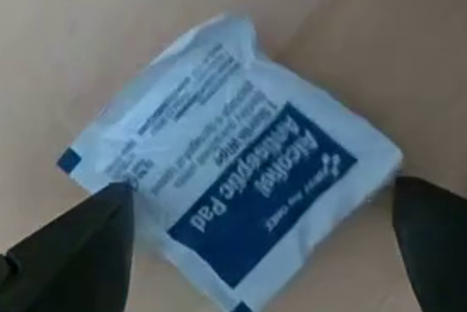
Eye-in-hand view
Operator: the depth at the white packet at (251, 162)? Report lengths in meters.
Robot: 0.106
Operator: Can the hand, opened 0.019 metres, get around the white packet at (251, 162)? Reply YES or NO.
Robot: NO
